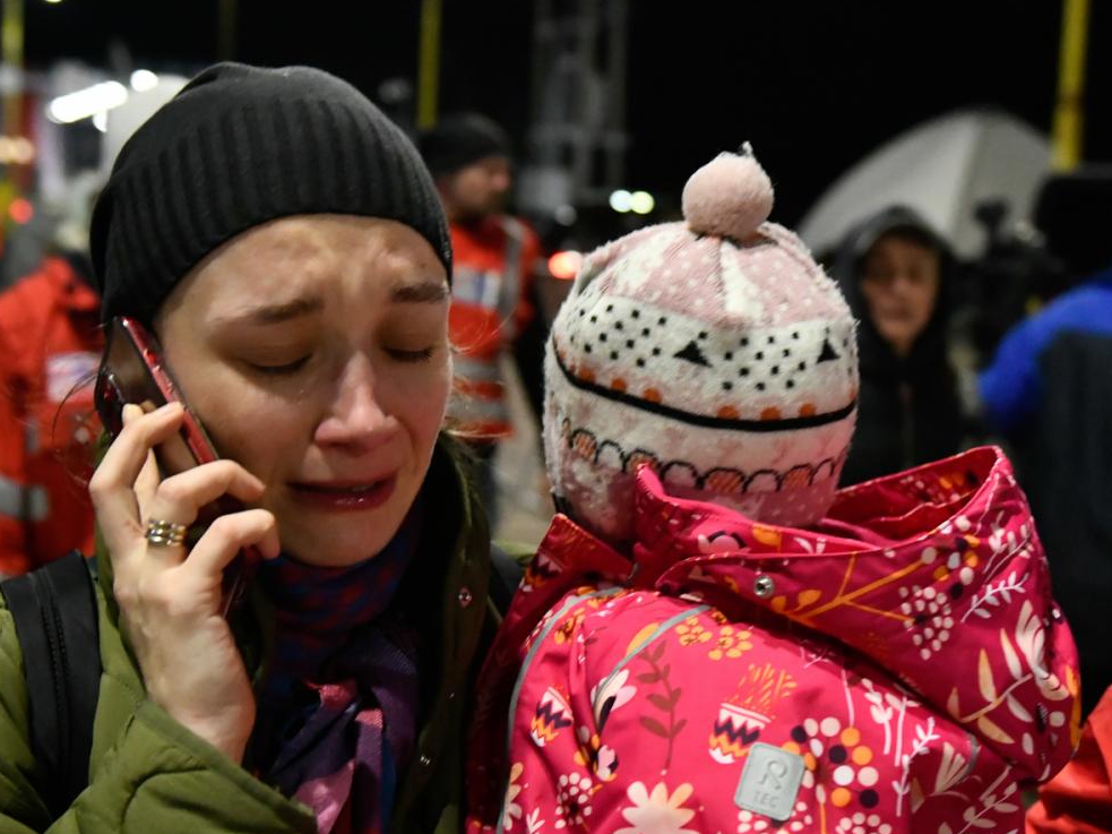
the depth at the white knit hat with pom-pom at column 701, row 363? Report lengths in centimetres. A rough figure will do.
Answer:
126 cm.
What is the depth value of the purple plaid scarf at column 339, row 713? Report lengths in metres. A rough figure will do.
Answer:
1.24 m.
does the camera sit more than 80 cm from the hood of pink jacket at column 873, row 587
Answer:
Yes.
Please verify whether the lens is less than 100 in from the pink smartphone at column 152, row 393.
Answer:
Yes.
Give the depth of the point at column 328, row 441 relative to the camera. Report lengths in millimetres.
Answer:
1214 mm.
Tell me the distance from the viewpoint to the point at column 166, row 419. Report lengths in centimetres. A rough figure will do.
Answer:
119 cm.
